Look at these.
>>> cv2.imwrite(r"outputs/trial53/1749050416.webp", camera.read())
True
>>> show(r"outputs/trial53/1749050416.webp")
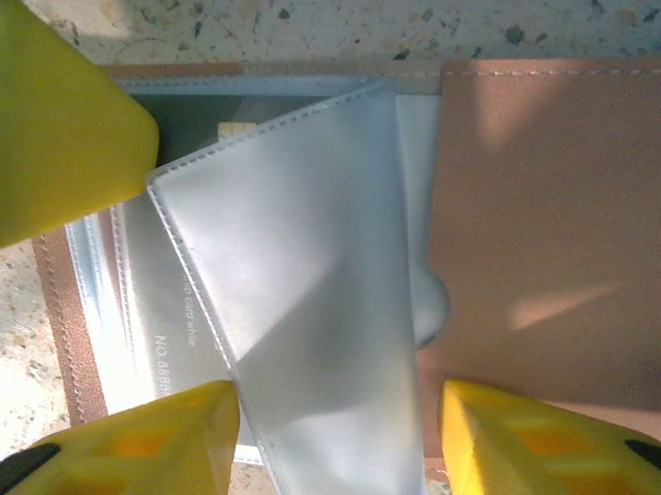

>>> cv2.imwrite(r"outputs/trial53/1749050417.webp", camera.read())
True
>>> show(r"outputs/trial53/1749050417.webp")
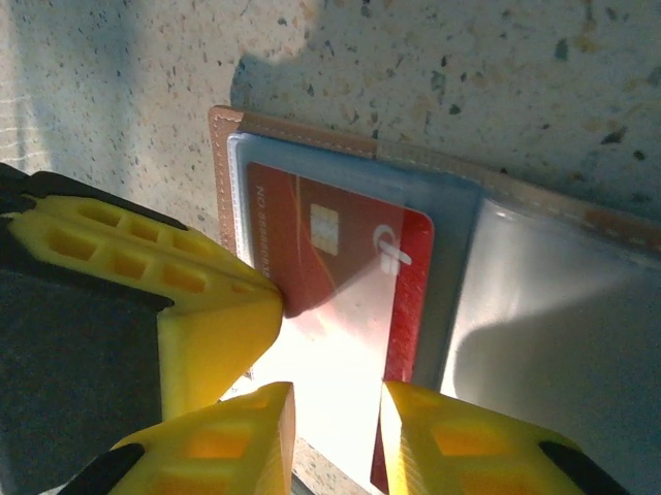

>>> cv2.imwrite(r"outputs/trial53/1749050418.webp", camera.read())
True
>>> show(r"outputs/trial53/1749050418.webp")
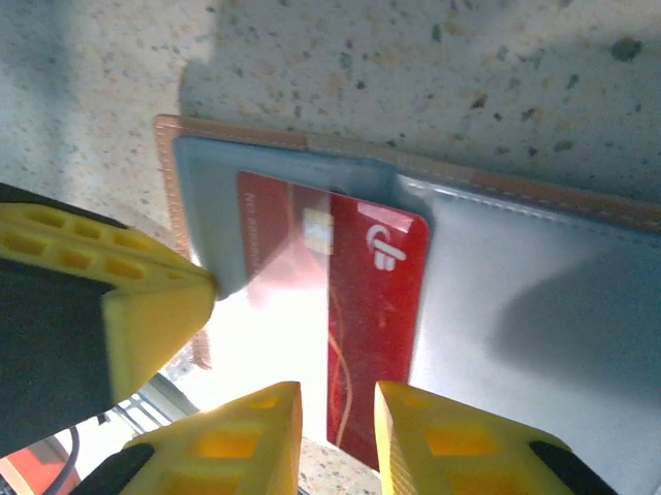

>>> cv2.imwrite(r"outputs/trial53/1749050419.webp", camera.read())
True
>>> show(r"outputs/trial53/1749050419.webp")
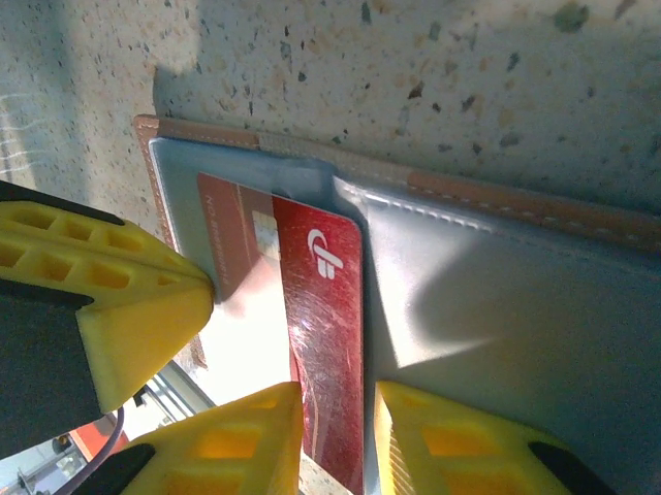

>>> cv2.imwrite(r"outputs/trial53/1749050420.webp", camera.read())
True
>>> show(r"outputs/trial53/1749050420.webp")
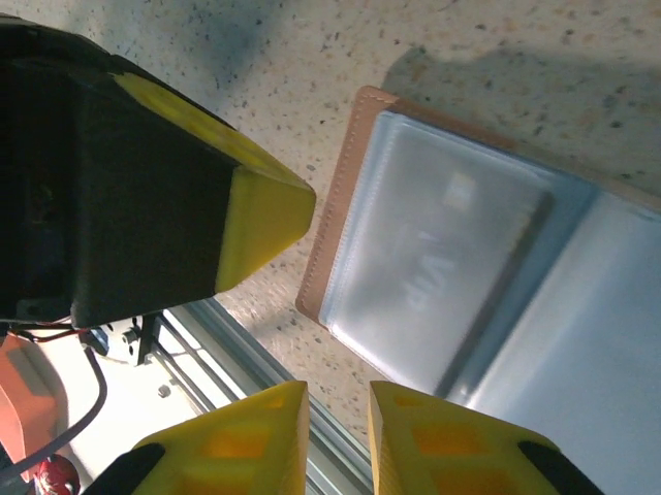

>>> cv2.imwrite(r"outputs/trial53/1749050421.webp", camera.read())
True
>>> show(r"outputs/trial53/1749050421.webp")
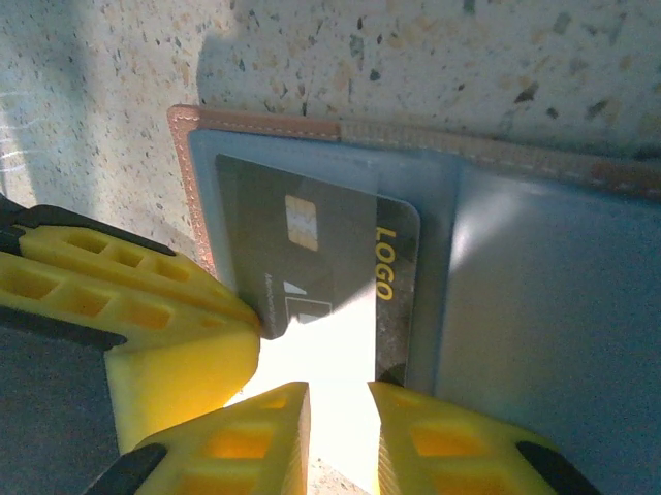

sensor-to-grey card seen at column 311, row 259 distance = 9 centimetres
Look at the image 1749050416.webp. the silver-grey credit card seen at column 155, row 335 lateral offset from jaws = 5 centimetres left
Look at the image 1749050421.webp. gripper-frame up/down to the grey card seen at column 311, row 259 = 3 centimetres up
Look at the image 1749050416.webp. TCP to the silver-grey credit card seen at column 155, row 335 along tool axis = 2 centimetres
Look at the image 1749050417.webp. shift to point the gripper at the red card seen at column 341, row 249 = 0 centimetres right; 3 centimetres up
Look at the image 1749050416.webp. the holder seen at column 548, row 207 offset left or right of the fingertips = 4 centimetres right
